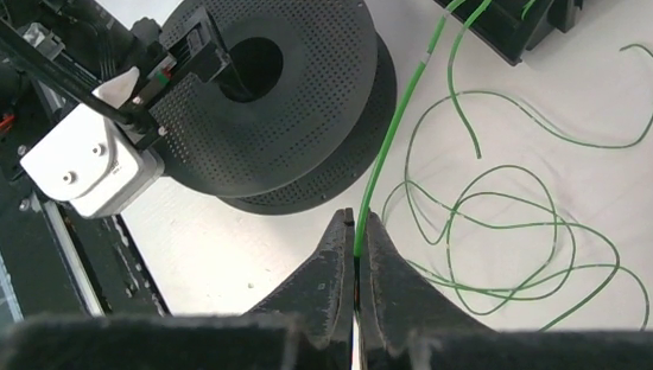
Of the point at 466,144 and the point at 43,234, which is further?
the point at 43,234

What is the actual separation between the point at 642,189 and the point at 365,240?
0.958ft

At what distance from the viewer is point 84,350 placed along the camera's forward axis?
0.03 m

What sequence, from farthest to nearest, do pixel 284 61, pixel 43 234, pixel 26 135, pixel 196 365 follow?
pixel 26 135, pixel 43 234, pixel 284 61, pixel 196 365

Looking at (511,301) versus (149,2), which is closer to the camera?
(511,301)

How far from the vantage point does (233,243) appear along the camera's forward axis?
1.399 ft

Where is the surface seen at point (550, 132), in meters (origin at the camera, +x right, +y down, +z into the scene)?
(0.159, -0.037, 0.351)

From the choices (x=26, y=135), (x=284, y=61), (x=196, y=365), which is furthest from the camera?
(x=26, y=135)

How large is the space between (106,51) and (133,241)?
217 millimetres

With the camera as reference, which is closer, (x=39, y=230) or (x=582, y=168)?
(x=582, y=168)

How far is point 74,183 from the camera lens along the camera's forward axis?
257 millimetres

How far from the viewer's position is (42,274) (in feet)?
1.58

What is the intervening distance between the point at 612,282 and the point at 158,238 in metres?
0.35

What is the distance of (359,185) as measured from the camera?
40.0 cm

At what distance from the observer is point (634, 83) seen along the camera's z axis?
1.136 feet

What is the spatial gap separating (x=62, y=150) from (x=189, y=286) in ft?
0.65

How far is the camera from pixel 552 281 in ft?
1.09

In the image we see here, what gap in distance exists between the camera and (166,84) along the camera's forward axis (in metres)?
0.29

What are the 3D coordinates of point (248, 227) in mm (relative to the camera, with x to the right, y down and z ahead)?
(-62, 34, 426)

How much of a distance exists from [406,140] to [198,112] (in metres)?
0.16

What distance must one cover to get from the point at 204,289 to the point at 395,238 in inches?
6.39

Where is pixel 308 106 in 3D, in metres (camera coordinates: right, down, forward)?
(-0.012, -0.055, 0.357)

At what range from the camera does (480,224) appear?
1.181 ft
